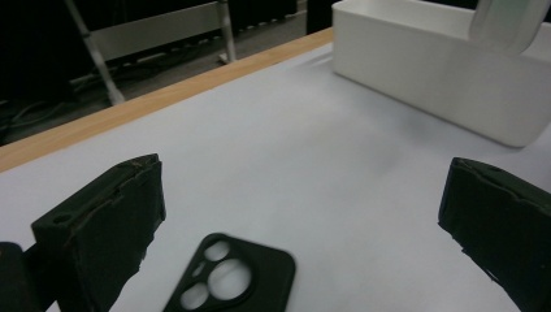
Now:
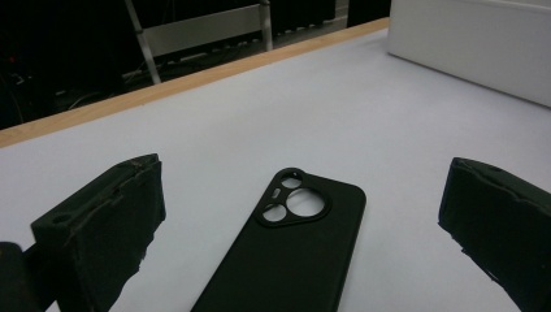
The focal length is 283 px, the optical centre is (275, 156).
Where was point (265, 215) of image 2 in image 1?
[184, 300]
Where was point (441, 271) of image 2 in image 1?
out of view
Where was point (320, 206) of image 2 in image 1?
[245, 281]
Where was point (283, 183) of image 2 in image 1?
[208, 254]
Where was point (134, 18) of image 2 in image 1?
[79, 21]
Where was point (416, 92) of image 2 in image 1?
[359, 121]
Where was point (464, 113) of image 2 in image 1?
[405, 146]
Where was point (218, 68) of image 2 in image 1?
[158, 92]
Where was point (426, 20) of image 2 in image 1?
[367, 43]
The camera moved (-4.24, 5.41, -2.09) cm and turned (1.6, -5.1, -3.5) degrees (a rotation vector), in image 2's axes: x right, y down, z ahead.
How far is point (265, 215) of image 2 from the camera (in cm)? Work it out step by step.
Same point in image 1: (184, 300)
Lens distortion: small
With the camera's turn undone = (184, 300) rotated by (-1.6, 5.1, 3.5) degrees = (201, 301)
Parallax in y = 301 - 215 = 86 px
Pixels from centre = 301 - 156 = 145 px
Depth = (focal length * move down - pixels from centre * move ahead) / parallax = (283 * 5.41 - 145 * (-2.09)) / 86 = (1531.03 - (-303.05)) / 86 = 1834.08 / 86 = 21.3 cm
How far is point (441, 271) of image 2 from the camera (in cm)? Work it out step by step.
Same point in image 1: out of view, so can't triangulate
Depth ~ 18.0 cm
